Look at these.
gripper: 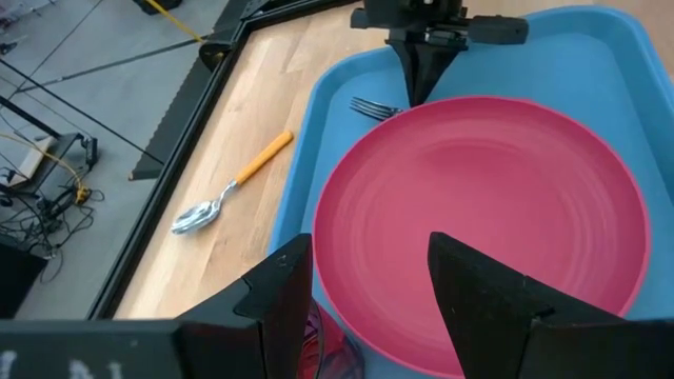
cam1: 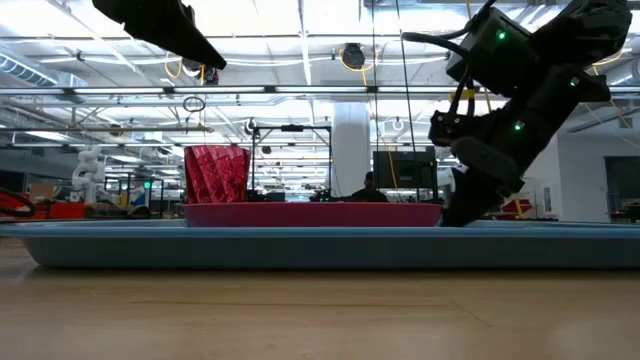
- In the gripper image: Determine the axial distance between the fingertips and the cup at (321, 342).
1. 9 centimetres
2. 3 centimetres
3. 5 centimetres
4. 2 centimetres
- 3
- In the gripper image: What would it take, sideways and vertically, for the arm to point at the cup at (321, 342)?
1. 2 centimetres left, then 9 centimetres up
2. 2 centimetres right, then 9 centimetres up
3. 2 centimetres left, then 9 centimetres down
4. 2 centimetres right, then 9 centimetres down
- 3
